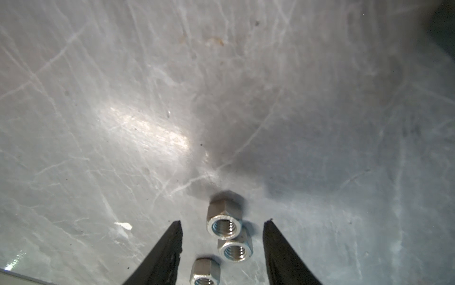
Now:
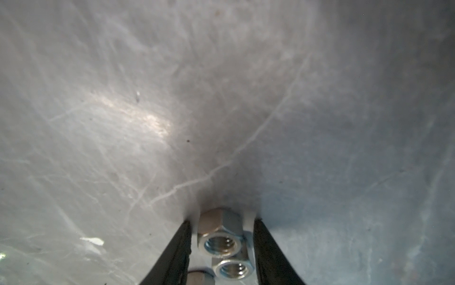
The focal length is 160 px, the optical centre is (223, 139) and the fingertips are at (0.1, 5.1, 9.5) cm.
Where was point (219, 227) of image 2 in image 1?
[223, 211]
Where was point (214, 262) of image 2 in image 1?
[219, 244]
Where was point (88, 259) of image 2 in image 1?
[118, 242]
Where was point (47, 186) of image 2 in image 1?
[97, 178]
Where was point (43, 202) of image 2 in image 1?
[92, 191]
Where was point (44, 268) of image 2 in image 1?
[82, 249]
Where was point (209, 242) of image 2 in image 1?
[215, 225]
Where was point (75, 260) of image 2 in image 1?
[107, 243]
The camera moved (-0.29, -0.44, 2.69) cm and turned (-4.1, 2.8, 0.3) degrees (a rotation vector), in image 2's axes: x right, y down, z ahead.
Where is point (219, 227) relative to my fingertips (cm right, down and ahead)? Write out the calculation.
In image 1: (223, 211)
Lens distortion: small
Corrected for the turn = (223, 211) rotated by (4.1, -2.8, -0.3) degrees = (216, 198)
Disparity in y = 198 - 227 = -29 px
Pixels from centre = 198 - 139 = 59 px
Depth = (focal length · move down - pixels from centre · move ahead) / disparity = (160 · (-0.44) - 59 · 2.69) / (-29) = (-70.4 - 158.71) / (-29) = -229.11 / (-29) = 7.9 cm
Right of the camera ≈ -0.2 cm
Down from the camera ≈ 4.1 cm
From the fingertips = (right, down, depth) - fingertips = (-0.2, 4.1, 7.9) - (0.1, 5.1, 9.5) = (-0.3, -1.0, -1.6) cm
Would closing now pinch that exact spot? maybe
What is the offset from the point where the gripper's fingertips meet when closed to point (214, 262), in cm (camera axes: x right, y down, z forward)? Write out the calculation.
In image 1: (219, 244)
Lens distortion: small
Corrected for the turn = (219, 244) rotated by (4.1, -2.8, -0.3) degrees = (212, 229)
Disparity in y = 229 - 262 = -33 px
Pixels from centre = 229 - 139 = 90 px
Depth = (focal length · move down - pixels from centre · move ahead) / disparity = (160 · (-0.44) - 90 · 2.69) / (-33) = (-70.4 - 242.1) / (-33) = -312.5 / (-33) = 9.5 cm
Right of the camera ≈ -0.5 cm
Down from the camera ≈ 6.8 cm
From the fingertips = (right, down, depth) - fingertips = (-0.5, 6.8, 9.5) - (0.1, 5.1, 9.5) = (-0.6, 1.7, 0.0) cm
Would closing now pinch that exact spot? maybe
